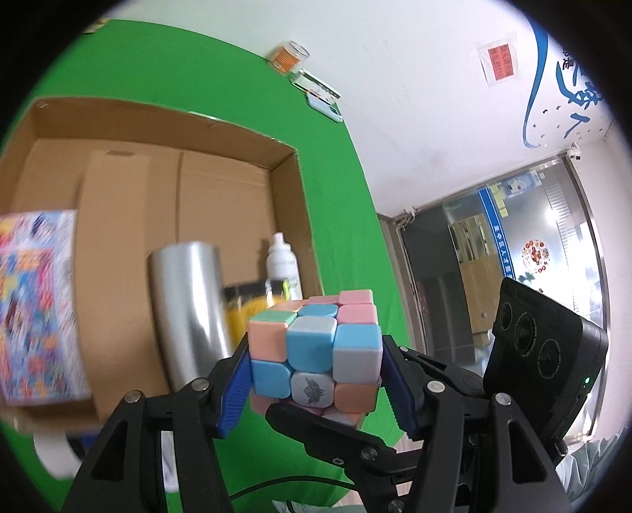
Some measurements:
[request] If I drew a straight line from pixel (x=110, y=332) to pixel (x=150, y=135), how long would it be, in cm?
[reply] 25.1
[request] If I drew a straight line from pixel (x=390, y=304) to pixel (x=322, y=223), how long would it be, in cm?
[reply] 28.8
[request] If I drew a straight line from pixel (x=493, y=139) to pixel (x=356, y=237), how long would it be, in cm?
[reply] 139.2
